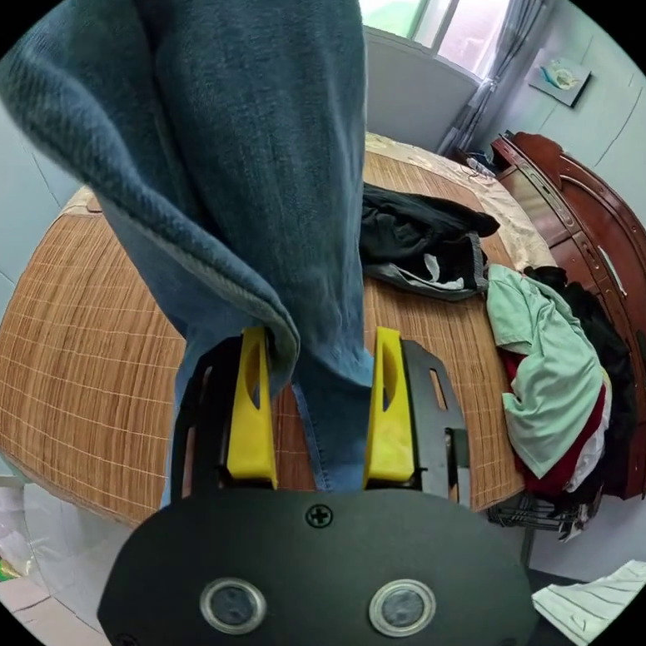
How far is the surface at (386, 163) from me, looking through this camera?

142.5 cm.

Find the distance between the surface at (152, 349) and the camera.

57.2 cm.

What's the depth to the surface at (462, 384)?

78.1 cm.

does the surface at (480, 234) sit closer to the lens than the surface at (170, 355) does

No.

The surface at (521, 321) further away than the surface at (108, 357)?

Yes.

Please compute the straight-line distance between the surface at (170, 355) and the surface at (152, 349).

6.4 cm.

